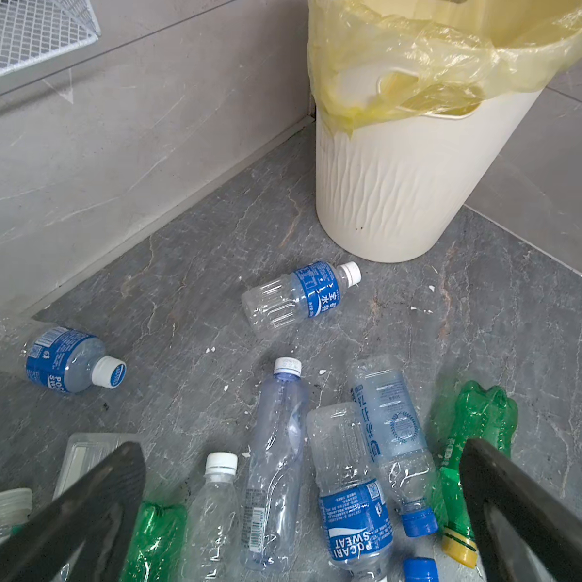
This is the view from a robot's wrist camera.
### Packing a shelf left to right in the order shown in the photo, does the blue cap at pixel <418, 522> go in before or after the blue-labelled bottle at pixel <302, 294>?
after

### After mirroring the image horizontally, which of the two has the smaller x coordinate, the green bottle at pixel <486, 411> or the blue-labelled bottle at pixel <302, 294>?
the green bottle

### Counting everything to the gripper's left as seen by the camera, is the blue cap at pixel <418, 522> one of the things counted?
no

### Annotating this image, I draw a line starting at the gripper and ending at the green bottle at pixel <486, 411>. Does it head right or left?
right

